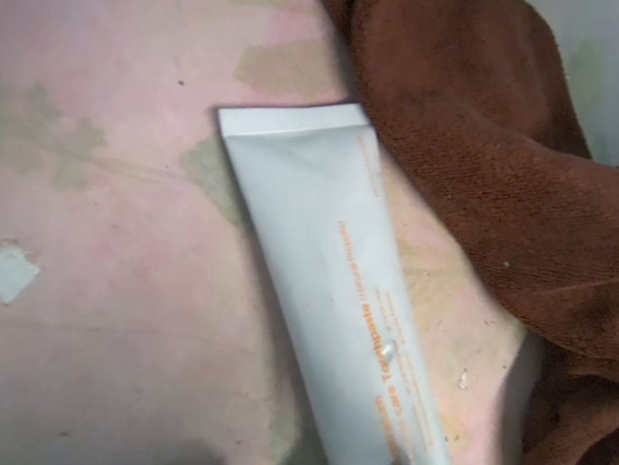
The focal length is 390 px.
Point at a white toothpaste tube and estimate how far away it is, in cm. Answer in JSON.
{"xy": [304, 155], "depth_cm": 11.3}
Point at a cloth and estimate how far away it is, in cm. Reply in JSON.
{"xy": [574, 232], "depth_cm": 12.7}
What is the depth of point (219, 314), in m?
0.11
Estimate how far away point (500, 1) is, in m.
0.16
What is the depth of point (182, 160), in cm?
10.5
